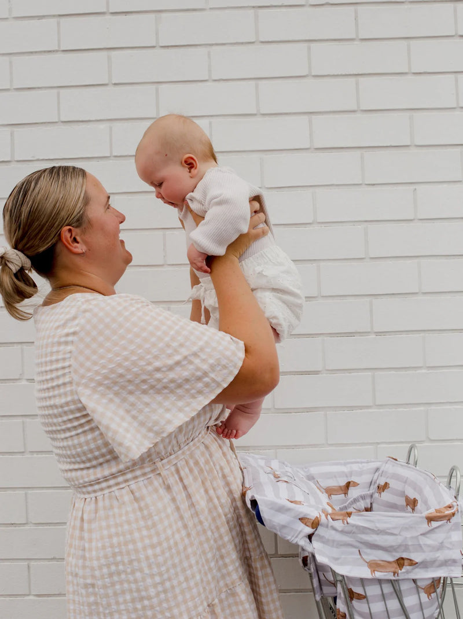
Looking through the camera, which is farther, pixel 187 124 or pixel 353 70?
pixel 353 70

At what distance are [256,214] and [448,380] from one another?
0.99 m

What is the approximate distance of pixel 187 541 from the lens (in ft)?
4.09

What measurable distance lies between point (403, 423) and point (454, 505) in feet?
2.33

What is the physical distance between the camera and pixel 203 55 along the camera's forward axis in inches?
75.4

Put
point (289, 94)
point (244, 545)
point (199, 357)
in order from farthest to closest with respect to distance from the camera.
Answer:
point (289, 94), point (244, 545), point (199, 357)

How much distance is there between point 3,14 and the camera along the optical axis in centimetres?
193

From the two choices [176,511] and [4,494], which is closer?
[176,511]

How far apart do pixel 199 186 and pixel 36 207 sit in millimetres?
391

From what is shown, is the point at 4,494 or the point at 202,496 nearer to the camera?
the point at 202,496

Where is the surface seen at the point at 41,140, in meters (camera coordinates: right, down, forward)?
(-0.66, -0.59, 1.95)

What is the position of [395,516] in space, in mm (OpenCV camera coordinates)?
(365, 462, 1237)

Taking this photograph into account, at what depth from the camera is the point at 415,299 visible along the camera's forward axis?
1.94 m

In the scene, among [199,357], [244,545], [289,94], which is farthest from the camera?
[289,94]

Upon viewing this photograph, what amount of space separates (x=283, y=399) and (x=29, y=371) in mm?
899

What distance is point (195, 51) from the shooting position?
1914mm

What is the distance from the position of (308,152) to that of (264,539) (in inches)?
53.3

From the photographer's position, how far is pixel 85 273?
133 centimetres

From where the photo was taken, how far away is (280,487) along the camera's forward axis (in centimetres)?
139

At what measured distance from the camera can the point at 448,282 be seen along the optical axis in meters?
1.94

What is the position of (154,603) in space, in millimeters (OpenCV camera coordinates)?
(-168, 640, 1210)

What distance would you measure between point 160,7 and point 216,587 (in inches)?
71.2

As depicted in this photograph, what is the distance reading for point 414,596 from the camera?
125 centimetres
